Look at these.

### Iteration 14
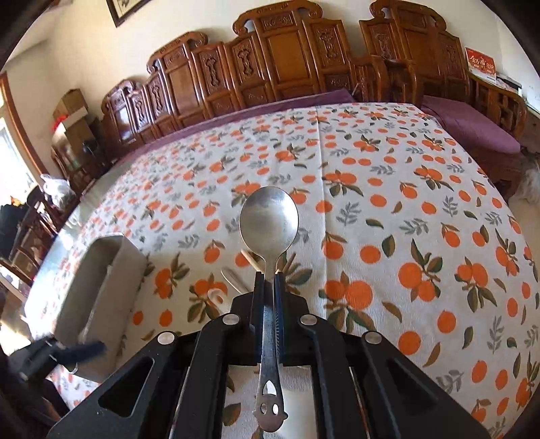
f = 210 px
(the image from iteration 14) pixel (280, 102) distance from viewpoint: 38.5 in

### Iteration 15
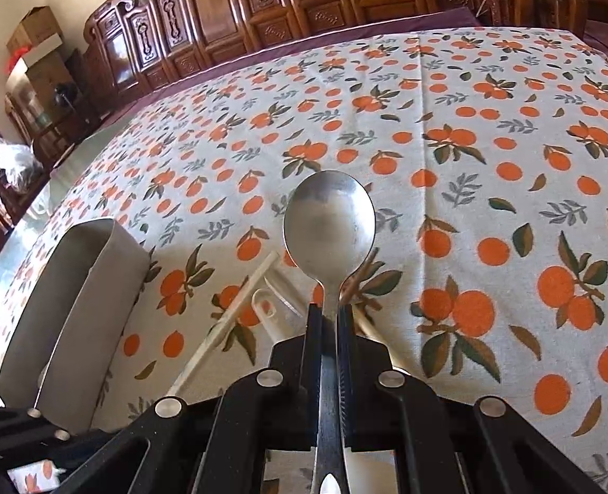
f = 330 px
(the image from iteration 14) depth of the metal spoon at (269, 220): 5.6 in
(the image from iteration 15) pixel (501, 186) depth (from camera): 7.9 in
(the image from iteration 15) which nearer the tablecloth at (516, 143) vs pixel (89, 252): the tablecloth at (516, 143)
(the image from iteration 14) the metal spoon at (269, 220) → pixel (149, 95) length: 65.3 in
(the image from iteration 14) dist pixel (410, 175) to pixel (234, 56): 48.1 in
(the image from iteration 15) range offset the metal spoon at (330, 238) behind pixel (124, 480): 3.6 in
